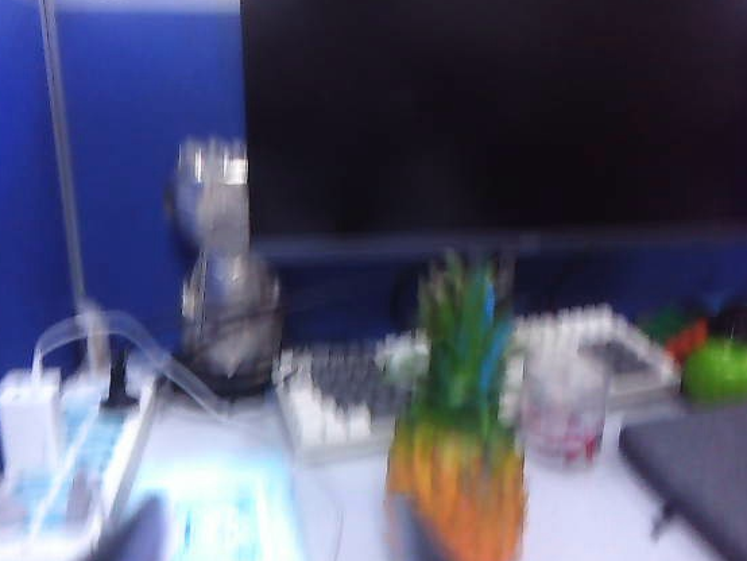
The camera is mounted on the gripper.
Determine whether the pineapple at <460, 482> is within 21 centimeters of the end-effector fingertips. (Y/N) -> N
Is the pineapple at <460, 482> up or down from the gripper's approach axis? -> down
